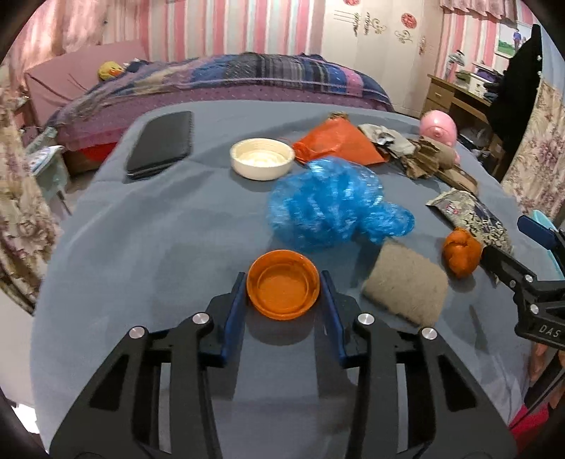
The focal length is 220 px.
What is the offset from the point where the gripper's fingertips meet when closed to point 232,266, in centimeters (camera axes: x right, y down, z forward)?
(-3.2, -0.8, 0.5)

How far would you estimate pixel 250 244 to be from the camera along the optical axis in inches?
5.85

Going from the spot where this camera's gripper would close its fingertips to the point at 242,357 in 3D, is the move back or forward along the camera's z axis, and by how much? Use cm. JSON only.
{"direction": "back", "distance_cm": 3.3}

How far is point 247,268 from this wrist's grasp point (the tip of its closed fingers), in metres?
0.023

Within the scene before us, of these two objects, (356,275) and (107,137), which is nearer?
(356,275)

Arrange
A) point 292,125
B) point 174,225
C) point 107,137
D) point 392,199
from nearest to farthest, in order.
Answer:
point 174,225 < point 392,199 < point 292,125 < point 107,137

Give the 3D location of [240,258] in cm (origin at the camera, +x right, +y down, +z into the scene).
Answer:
(-2.7, 2.2, 14.0)

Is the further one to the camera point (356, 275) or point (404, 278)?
point (356, 275)

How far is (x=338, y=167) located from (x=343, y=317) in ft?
0.298

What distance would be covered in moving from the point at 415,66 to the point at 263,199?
2954 mm

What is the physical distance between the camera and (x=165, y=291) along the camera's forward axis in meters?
0.118

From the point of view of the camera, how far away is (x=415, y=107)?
2.138m

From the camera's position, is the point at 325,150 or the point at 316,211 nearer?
the point at 316,211

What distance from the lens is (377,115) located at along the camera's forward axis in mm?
337

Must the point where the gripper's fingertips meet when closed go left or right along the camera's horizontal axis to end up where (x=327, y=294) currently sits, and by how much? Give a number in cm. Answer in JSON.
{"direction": "right", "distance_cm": 2.2}

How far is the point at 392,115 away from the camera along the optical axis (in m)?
0.378

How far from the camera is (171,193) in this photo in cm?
17.1

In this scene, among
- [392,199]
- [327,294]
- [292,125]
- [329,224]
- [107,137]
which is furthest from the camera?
[107,137]

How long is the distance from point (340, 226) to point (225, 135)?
0.202 m

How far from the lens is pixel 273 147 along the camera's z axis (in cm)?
21.9

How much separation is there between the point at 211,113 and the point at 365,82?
0.956 meters

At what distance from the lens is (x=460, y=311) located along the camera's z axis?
0.373 ft

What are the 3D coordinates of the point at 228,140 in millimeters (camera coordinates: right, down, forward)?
(-61, -95, 229)

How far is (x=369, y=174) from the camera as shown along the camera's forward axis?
0.470 feet

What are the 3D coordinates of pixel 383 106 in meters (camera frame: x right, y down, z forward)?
(0.522, -0.611, 0.922)

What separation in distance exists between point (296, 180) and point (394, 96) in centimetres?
283.1

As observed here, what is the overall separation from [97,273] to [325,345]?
0.537 ft
